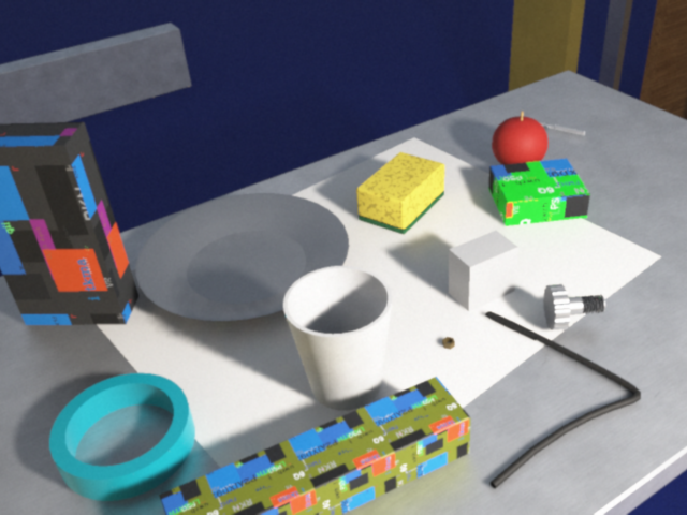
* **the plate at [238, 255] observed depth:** 72.6 cm
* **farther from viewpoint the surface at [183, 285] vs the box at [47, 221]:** the surface at [183, 285]
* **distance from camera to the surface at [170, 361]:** 62.2 cm
